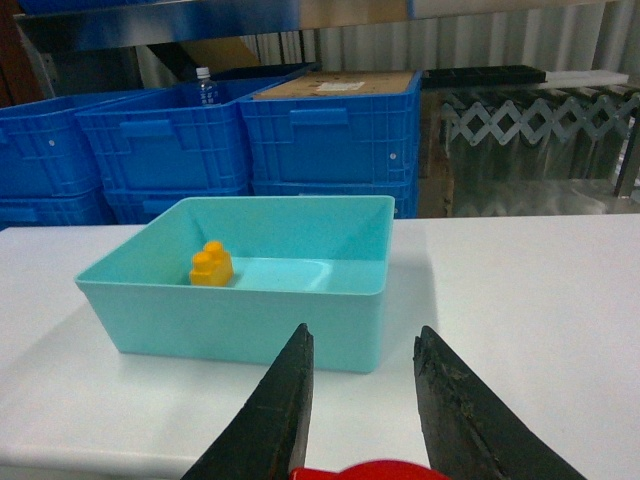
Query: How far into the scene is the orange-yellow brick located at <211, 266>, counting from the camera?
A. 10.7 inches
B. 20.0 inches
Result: B. 20.0 inches
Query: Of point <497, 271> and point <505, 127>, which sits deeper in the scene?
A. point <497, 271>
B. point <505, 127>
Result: B. point <505, 127>
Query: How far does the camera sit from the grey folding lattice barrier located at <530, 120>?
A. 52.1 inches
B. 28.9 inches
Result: A. 52.1 inches
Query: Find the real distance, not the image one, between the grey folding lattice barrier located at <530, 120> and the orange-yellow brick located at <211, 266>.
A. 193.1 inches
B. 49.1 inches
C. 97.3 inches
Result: B. 49.1 inches
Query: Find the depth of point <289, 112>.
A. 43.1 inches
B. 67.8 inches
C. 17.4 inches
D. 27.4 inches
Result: D. 27.4 inches
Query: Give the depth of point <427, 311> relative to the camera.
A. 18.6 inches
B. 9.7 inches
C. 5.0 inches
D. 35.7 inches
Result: A. 18.6 inches
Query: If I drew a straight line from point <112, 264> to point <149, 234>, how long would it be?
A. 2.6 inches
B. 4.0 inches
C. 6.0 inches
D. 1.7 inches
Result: A. 2.6 inches
